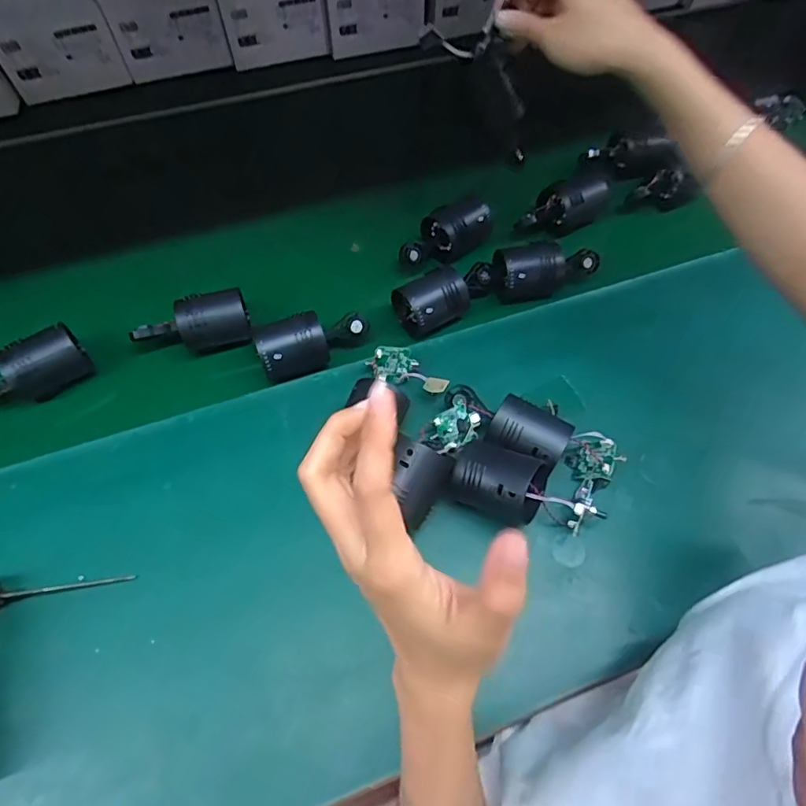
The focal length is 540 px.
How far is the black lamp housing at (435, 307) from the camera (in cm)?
56.8
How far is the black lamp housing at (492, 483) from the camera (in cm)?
45.6
